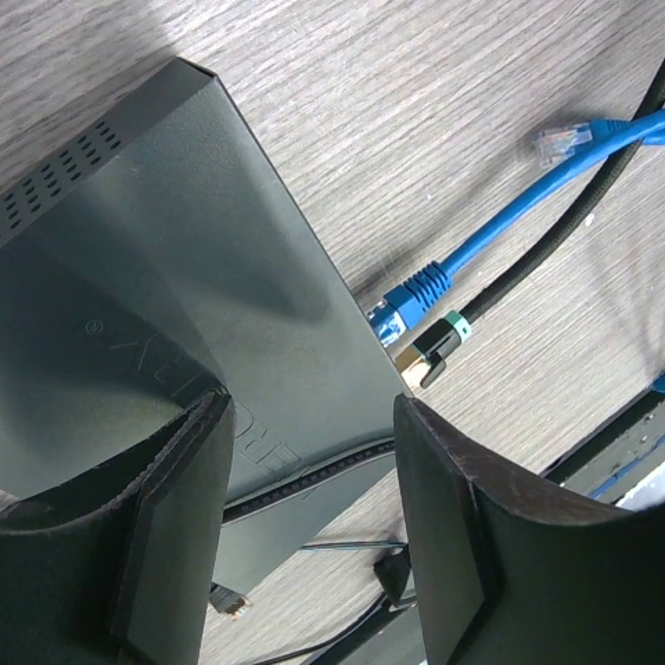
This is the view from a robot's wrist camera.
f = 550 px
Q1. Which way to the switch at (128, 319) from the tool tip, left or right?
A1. left

